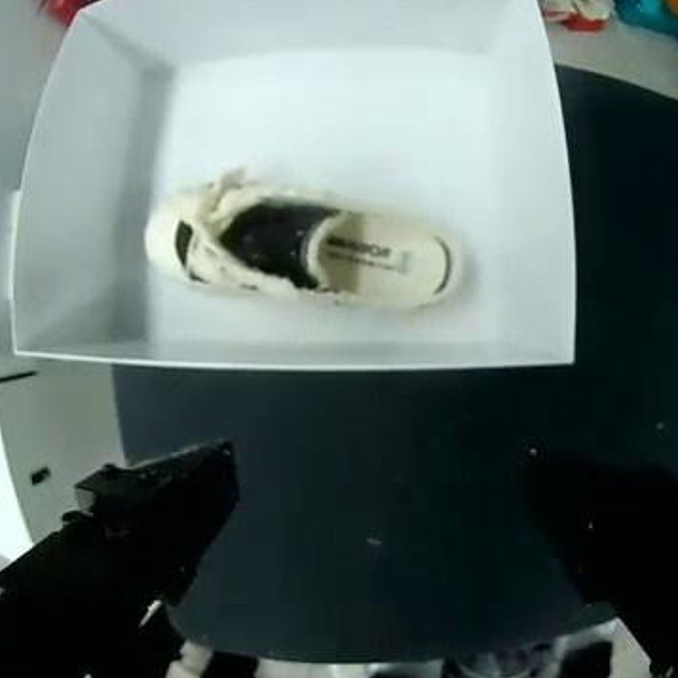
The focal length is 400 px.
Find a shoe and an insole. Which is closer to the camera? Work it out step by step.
Shoe: pixel (225, 234), depth: about 27.7 cm
Insole: pixel (376, 257), depth: about 31.3 cm
Depths: 27.7 < 31.3
Answer: shoe
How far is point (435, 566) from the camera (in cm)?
35.0
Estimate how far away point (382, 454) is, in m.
0.347
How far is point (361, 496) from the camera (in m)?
0.347
